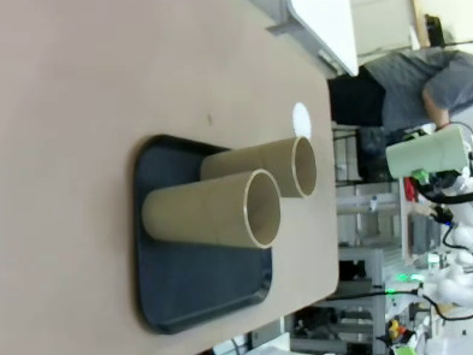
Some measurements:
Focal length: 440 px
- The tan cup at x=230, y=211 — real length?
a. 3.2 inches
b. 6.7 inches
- b.
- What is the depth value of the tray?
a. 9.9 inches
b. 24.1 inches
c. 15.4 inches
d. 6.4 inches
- b.
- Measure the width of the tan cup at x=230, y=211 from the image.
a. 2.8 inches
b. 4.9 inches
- a.
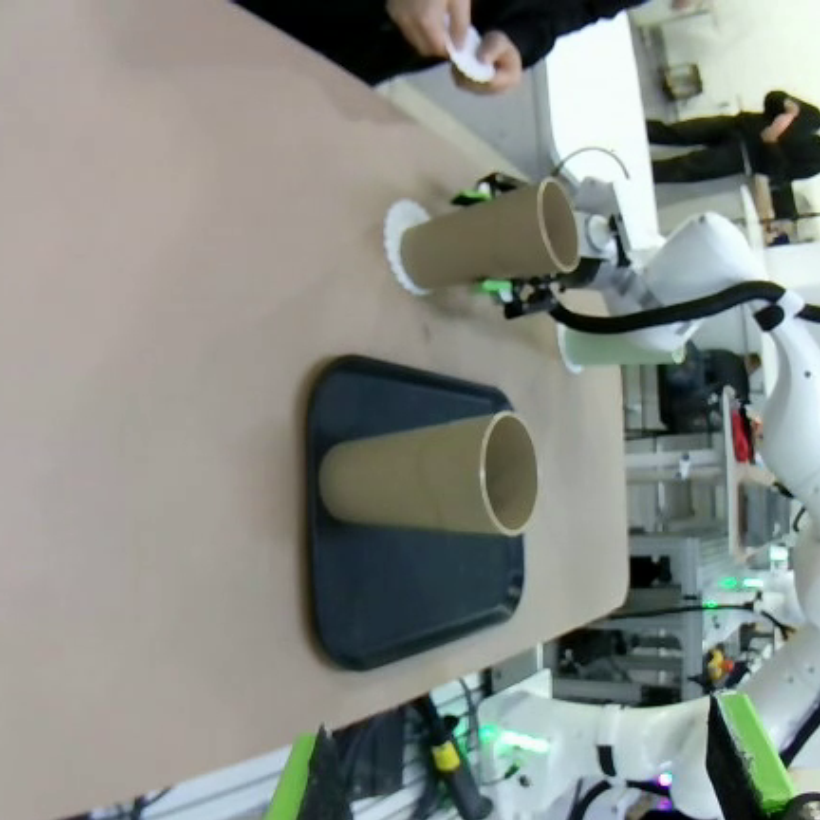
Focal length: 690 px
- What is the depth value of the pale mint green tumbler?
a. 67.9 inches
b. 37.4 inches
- b.
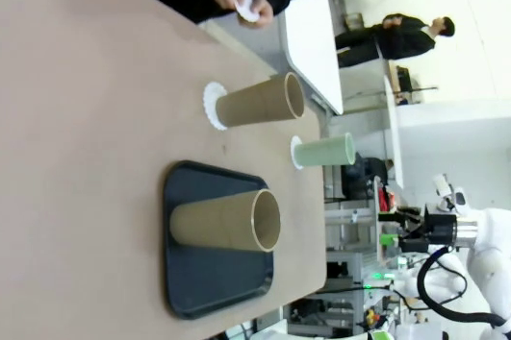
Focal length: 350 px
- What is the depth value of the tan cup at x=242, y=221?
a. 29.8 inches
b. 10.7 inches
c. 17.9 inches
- c.
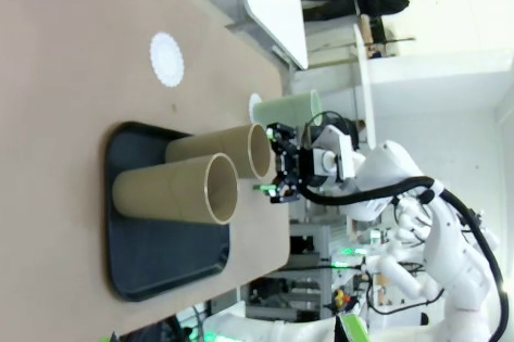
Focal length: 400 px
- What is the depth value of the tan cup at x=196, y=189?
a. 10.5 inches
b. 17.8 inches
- b.
